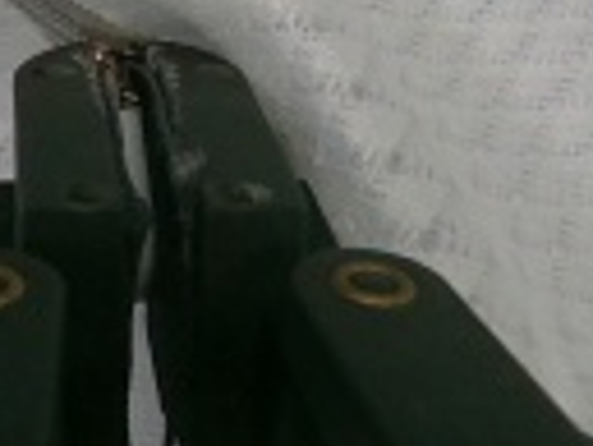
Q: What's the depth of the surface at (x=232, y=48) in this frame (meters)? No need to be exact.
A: 0.10 m
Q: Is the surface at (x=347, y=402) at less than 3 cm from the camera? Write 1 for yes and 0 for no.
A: 0
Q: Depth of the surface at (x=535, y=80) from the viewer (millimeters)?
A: 135 mm
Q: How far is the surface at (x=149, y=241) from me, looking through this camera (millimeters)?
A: 86 mm
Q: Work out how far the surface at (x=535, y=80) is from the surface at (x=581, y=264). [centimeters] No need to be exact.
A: 3 cm
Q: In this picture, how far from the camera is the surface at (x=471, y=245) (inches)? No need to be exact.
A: 4 in
